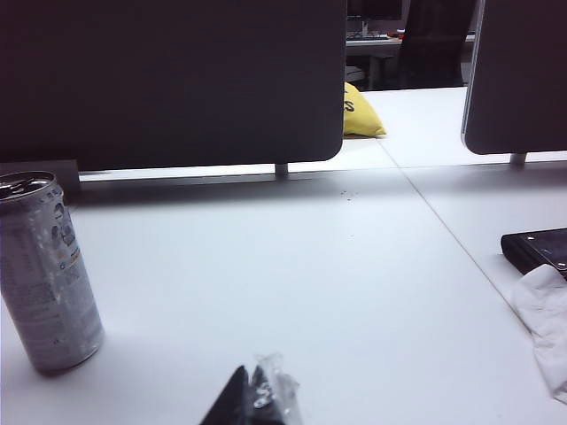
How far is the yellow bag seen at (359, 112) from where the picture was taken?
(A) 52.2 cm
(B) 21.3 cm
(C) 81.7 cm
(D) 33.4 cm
C
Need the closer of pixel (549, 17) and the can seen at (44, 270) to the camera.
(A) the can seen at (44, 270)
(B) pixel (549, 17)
A
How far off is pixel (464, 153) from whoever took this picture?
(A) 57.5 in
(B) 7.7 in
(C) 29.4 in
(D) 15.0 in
C
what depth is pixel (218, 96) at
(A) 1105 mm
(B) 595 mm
B
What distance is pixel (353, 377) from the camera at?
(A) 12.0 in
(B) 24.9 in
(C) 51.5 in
A
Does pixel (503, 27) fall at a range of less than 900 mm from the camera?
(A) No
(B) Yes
B
